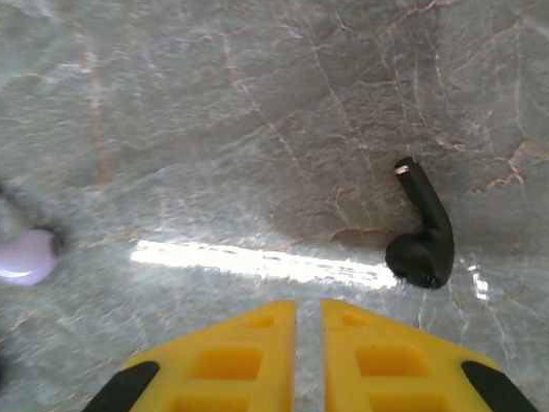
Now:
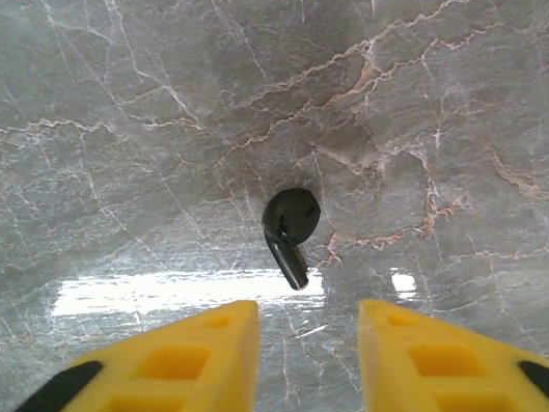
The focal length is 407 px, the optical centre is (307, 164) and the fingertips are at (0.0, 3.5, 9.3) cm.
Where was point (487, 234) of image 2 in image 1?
out of view
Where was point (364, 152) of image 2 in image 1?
out of view
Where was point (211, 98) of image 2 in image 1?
out of view
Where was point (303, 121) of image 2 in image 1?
out of view
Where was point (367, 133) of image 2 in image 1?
out of view
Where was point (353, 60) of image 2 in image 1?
out of view
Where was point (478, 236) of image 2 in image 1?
out of view
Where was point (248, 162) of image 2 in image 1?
[426, 33]
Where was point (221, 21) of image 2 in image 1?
out of view
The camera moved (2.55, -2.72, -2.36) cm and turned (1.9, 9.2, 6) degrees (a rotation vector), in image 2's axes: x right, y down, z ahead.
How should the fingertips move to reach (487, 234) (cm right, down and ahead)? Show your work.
In image 1: out of view, so can't triangulate
Estimated depth ≈ 12.6 cm
Right of the camera = (x - centre x) · depth / focal length = (487 - 307) · 12.6 / 407 = 5.6 cm
Down from the camera = (y - centre y) · depth / focal length = (234 - 164) · 12.6 / 407 = 2.2 cm
From the fingertips = (right, down, depth) - fingertips = (5.6, 2.2, 12.6) - (0.0, 3.5, 9.3) = (5.6, -1.3, 3.3) cm
Between the fingers? no
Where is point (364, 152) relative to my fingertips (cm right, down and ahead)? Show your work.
In image 1: out of view, so can't triangulate
Estimated depth ≈ 11.7 cm
Right of the camera = (x - centre x) · depth / focal length = (364 - 307) · 11.7 / 407 = 1.6 cm
Down from the camera = (y - centre y) · depth / focal length = (152 - 164) · 11.7 / 407 = -0.3 cm
From the fingertips = (right, down, depth) - fingertips = (1.6, -0.3, 11.7) - (0.0, 3.5, 9.3) = (1.6, -3.8, 2.4) cm
Between the fingers? no
